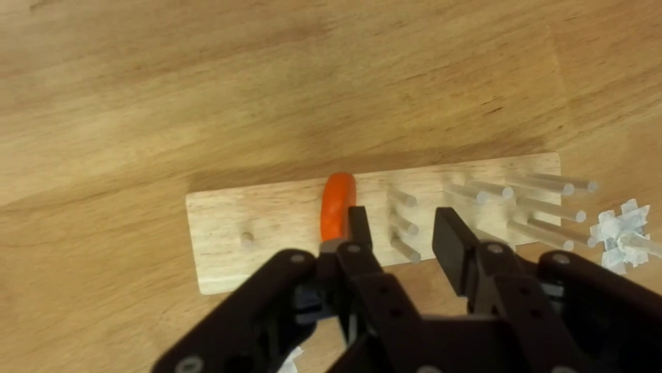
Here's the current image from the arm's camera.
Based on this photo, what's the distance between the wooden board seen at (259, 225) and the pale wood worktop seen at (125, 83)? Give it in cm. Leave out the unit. 9.6
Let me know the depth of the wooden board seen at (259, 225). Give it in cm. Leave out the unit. 19.6
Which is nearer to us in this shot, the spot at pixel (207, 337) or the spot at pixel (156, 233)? spot at pixel (207, 337)
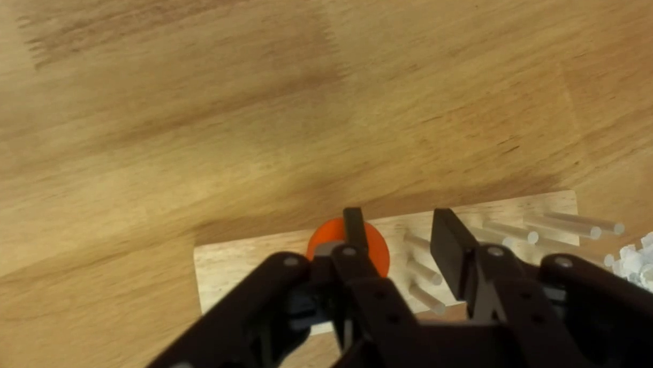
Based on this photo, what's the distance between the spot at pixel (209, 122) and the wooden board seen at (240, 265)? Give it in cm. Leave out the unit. 7.1
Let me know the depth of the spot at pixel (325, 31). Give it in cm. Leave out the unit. 20.1
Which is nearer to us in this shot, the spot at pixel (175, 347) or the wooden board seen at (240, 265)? spot at pixel (175, 347)
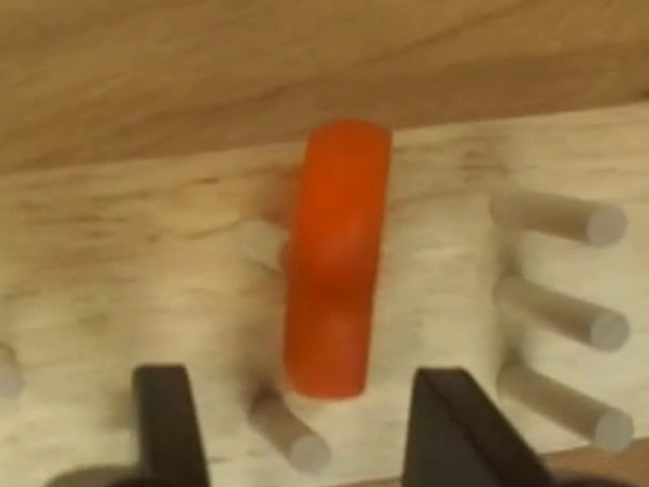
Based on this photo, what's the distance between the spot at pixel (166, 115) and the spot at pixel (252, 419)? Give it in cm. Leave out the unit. 4.8
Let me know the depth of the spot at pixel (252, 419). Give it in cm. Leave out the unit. 18.3
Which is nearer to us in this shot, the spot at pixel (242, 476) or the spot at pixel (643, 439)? spot at pixel (242, 476)
